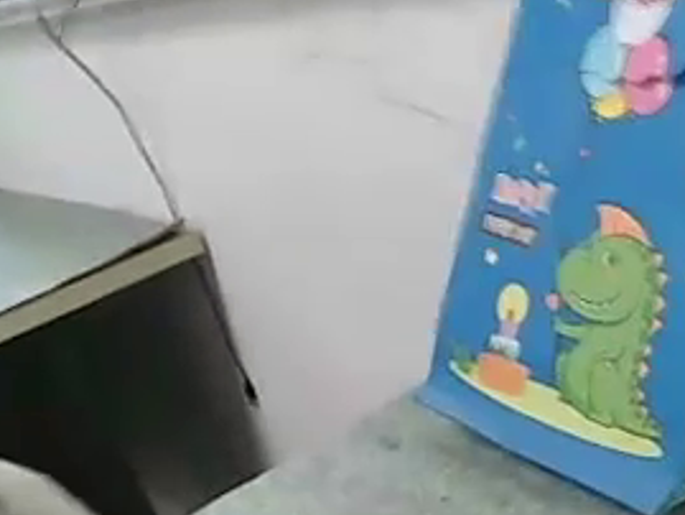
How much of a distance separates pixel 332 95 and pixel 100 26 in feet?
1.40

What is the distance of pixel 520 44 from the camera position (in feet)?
1.99

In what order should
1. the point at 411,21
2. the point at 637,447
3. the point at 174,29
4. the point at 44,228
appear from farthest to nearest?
the point at 44,228 > the point at 174,29 > the point at 411,21 > the point at 637,447

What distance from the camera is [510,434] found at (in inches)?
21.87

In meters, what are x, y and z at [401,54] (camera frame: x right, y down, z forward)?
(0.040, -0.133, 0.781)

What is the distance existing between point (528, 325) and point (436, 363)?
0.07 metres

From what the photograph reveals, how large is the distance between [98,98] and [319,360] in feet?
1.36

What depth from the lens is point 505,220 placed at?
0.59 metres

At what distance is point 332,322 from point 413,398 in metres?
0.37

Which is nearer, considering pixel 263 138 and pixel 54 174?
pixel 263 138

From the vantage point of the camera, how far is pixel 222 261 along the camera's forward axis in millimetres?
1207

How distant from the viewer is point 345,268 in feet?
3.21

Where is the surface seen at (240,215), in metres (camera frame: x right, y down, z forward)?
(-0.094, -0.038, 1.120)

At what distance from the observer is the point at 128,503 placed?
1.41m

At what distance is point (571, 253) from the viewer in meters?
0.55

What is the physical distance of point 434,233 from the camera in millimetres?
830

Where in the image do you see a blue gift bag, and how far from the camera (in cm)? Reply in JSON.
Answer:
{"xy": [650, 200], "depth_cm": 51.0}

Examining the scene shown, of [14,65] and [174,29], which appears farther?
[14,65]
